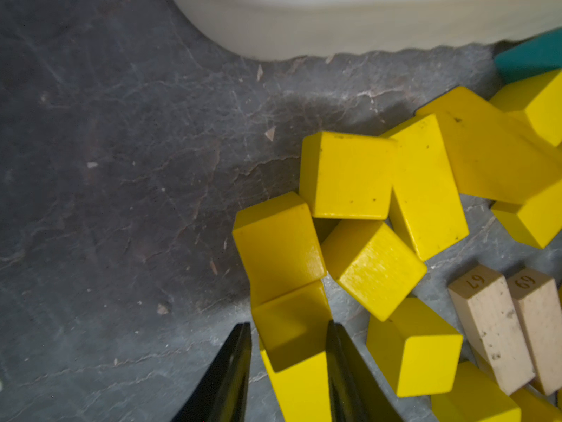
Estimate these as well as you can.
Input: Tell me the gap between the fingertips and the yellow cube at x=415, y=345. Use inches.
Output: 2.3 in
